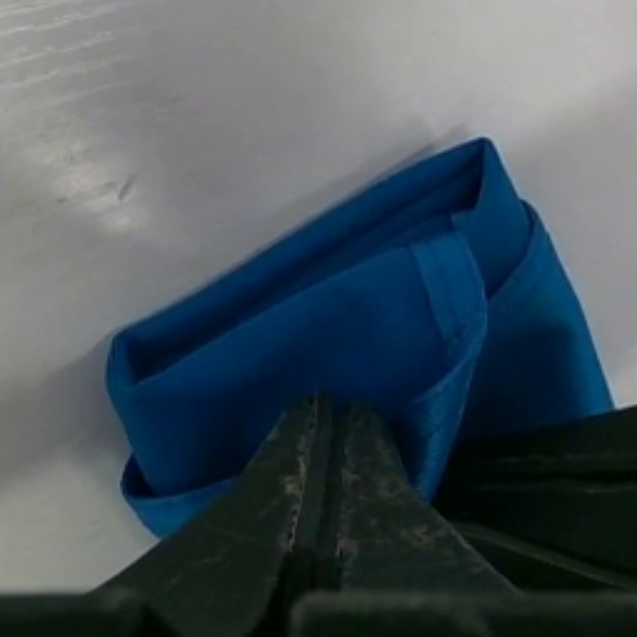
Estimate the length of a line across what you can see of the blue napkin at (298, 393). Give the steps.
Physical size ≈ 8.4 cm
Edge pixels: (122, 483), (559, 261)
Size in the image = √((559 − 122)² + (483 − 261)²) = 490 px
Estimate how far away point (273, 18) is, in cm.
14.9
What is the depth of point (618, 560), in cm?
12.5
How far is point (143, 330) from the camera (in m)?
0.153
